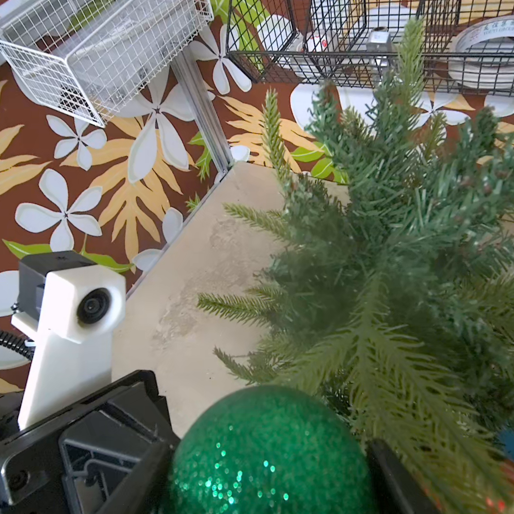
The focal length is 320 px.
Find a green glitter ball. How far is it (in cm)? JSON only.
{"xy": [270, 490], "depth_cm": 6.9}
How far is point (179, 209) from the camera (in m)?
0.793
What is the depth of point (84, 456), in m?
0.159
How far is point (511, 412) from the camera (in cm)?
16.0
